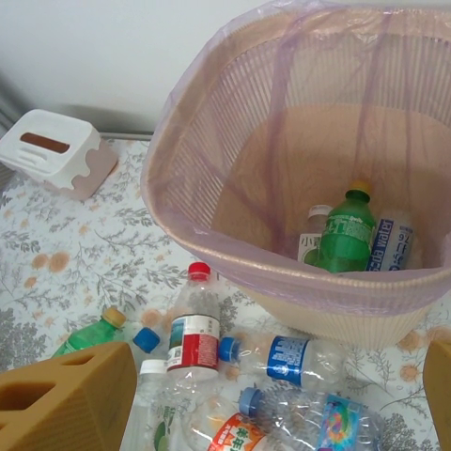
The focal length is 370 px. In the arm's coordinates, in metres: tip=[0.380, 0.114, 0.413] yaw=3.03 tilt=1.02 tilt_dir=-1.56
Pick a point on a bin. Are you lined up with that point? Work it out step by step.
Bin: at (308, 98)
Going straight down, the gripper lands at: (346, 426)
Offset right in the picture ≈ -0.001 m
Offset up in the picture ≈ 0.306 m
Picture right, in the arm's axes = (cos(yaw), sin(yaw)) = (cos(3.03), sin(3.03)) = (-0.994, 0.111)
Picture up, in the arm's axes = (-sin(yaw), cos(yaw)) = (-0.111, -0.994)
Move = offset right × picture right + offset up × picture up = -0.001 × (-0.994, 0.111) + 0.306 × (-0.111, -0.994) = (-0.033, -0.304) m
Goal = tip + move = (0.380, 0.114) + (-0.033, -0.304) = (0.347, -0.190) m
Distance to move = √((-0.033)² + (-0.304)²) = 0.306 m
Lined up (within 0.02 m)? 0.306 ≥ 0.02, so no
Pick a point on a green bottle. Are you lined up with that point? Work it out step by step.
Green bottle: at (346, 243)
Going straight down, the gripper lands at: (346, 426)
Offset right in the picture ≈ 0.022 m
Offset up in the picture ≈ 0.185 m
Picture right, in the arm's axes = (cos(yaw), sin(yaw)) = (cos(3.03), sin(3.03)) = (-0.994, 0.111)
Picture up, in the arm's axes = (-sin(yaw), cos(yaw)) = (-0.111, -0.994)
Move = offset right × picture right + offset up × picture up = 0.022 × (-0.994, 0.111) + 0.185 × (-0.111, -0.994) = (-0.042, -0.181) m
Goal = tip + move = (0.380, 0.114) + (-0.042, -0.181) = (0.338, -0.067) m
Distance to move = √((-0.042)² + (-0.181)²) = 0.186 m
Lined up (within 0.02 m)? 0.186 ≥ 0.02, so no
